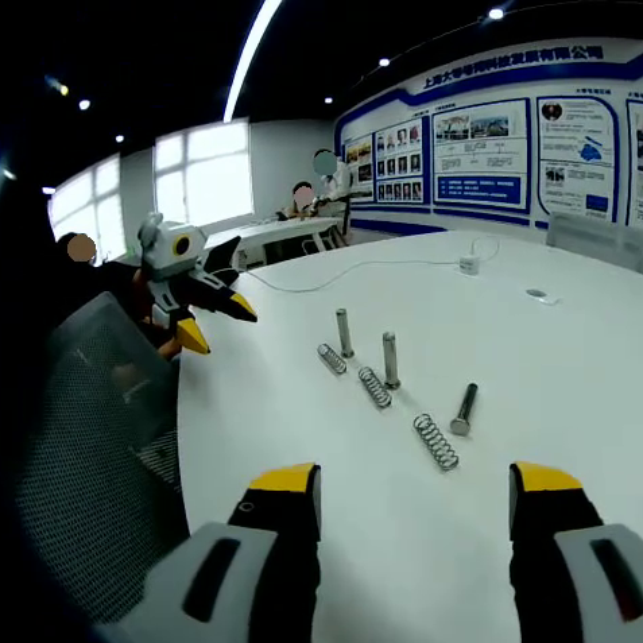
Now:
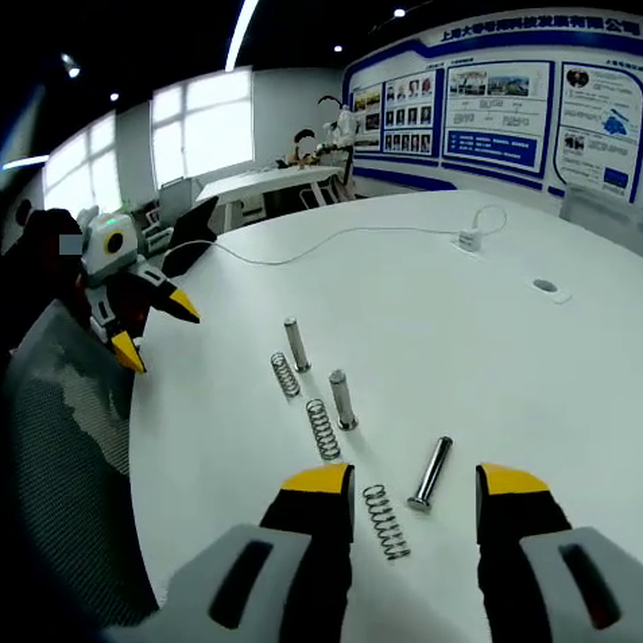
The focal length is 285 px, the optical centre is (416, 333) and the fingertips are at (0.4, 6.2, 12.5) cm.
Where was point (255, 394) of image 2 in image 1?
[303, 378]
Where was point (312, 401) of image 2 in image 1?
[363, 369]
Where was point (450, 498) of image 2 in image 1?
[482, 427]
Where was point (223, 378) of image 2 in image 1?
[272, 369]
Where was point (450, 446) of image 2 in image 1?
[477, 391]
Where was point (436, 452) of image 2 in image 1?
[466, 391]
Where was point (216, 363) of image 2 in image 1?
[265, 359]
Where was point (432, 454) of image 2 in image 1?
[463, 394]
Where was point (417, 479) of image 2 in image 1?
[454, 412]
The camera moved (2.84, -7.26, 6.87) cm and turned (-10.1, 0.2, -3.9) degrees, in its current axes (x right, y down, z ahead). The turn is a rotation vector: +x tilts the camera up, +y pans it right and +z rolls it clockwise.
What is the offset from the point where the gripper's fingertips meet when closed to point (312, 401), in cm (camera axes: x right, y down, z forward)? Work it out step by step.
Match in image 1: (363, 369)
Lens distortion: small
With the camera's turn undone = (363, 369) rotated by (10.1, -0.2, 3.9) degrees = (362, 315)
Parallax in y = 315 - 401 = -86 px
Pixels from centre = 315 - 333 = -18 px
Depth = (focal length * move down - pixels from centre * move ahead) / parallax = (285 * (-7.26) - (-18) * 6.87) / (-86) = (-2069.1 - (-123.66)) / (-86) = -1945.44 / (-86) = 22.6 cm
Right of the camera: about -8.9 cm
Down from the camera: about 5.7 cm
Offset = (right, down, depth) - fingertips = (-8.9, 5.7, 22.6) - (0.4, 6.2, 12.5) = (-9.3, -0.5, 10.1) cm
If I closed now, would that point be between the fingertips? no
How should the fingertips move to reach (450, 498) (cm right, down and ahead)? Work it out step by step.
Match in image 1: (482, 427)
Lens distortion: too large to triangulate
Depth: about 17.3 cm
Right of the camera: about 2.4 cm
Down from the camera: about 11.4 cm
Offset = (right, down, depth) - fingertips = (2.4, 11.4, 17.3) - (0.4, 6.2, 12.5) = (2.0, 5.2, 4.8) cm
If I closed now, would that point be between the fingertips? no
